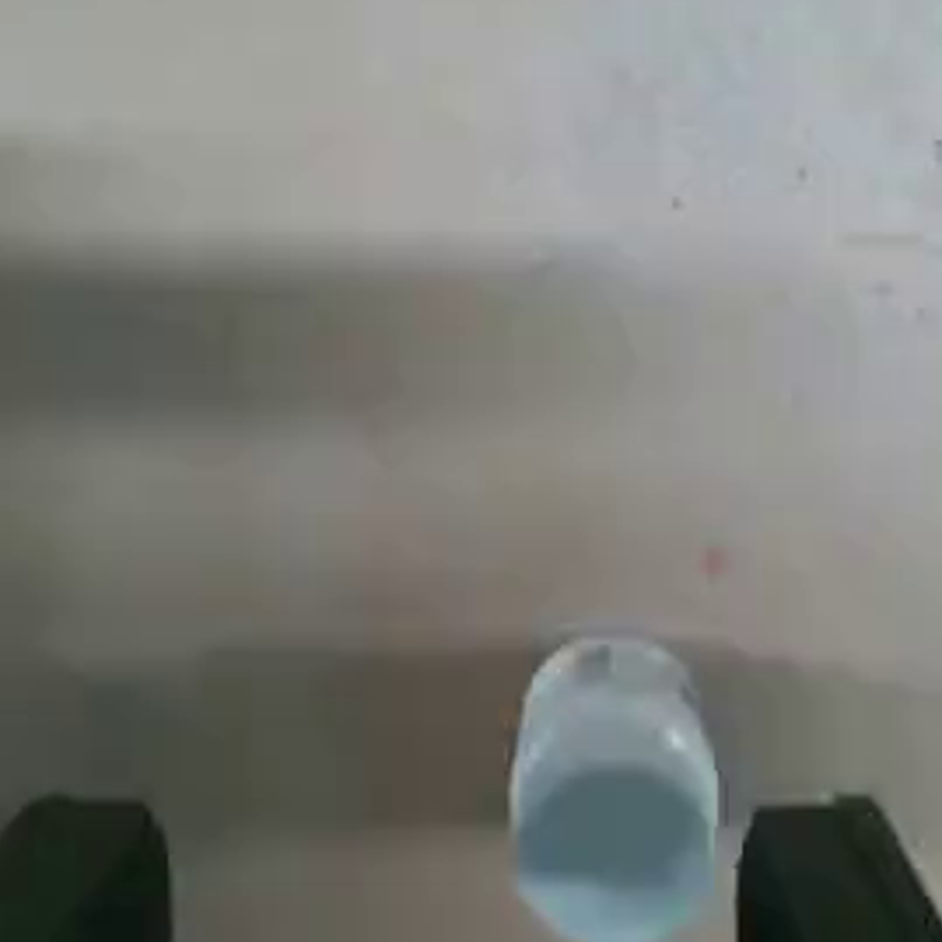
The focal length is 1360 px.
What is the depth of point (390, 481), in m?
0.241
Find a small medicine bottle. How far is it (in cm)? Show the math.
Location: (614, 803)
Edge pixels: (509, 794), (719, 794)
Size in pixels = 719 - 509 = 210 px
Real size ~ 2.9 cm
Distance = focal length * real size / size in pixels = 1360 * 2.9 / 210 = 18.8 cm
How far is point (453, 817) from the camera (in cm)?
24.9
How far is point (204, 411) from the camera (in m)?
0.241
